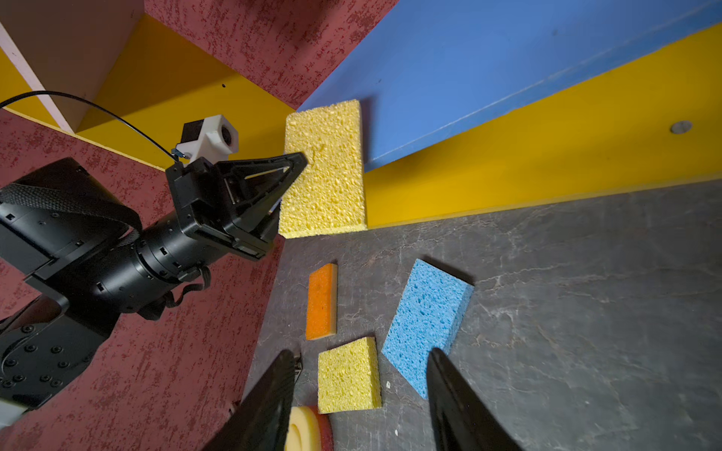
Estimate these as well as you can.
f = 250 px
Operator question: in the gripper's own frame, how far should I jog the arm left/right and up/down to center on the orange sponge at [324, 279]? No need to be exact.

Left: 0.06 m; down: 0.21 m

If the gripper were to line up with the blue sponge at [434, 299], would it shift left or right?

Right

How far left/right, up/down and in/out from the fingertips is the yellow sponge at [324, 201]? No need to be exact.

Left: 0.03 m; up: 0.01 m; forward: 0.14 m

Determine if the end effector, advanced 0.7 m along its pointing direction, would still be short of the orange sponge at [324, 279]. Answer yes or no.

No

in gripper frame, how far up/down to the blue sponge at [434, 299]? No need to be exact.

Down: 0.11 m

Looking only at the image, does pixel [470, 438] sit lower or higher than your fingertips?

Lower

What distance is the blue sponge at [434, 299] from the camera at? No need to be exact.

About 0.29 m

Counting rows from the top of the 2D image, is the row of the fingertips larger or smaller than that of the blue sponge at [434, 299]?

Larger

